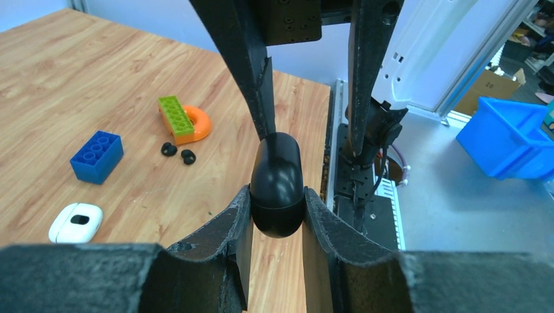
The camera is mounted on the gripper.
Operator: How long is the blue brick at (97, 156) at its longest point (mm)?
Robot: About 78 millimeters.
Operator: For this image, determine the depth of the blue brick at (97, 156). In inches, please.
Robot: About 14.9 inches.
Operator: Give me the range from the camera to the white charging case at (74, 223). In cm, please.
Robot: About 32.1 centimeters.
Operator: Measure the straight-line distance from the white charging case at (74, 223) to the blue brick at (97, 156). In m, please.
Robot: About 0.097 meters.
